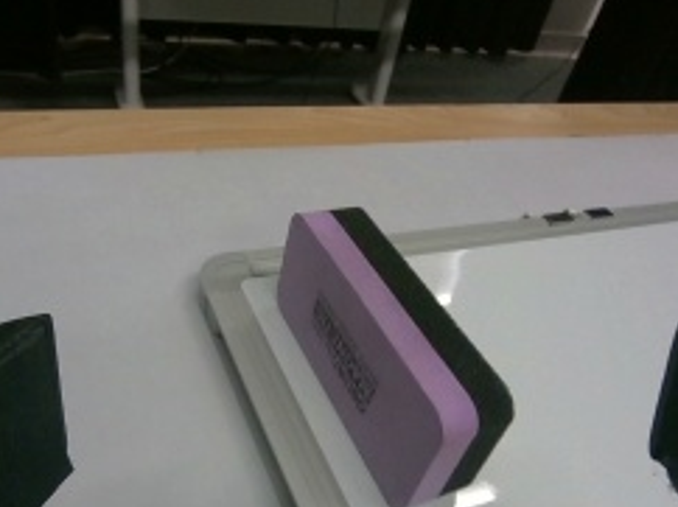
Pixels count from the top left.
(1) Quick one: depth of the clamped eraser at pixel x=416, y=393 in cm? Digits only.
Solution: 17.8
(2) wondering how long the clamped eraser at pixel x=416, y=393 is
[cm] Digits only.
Solution: 10.8
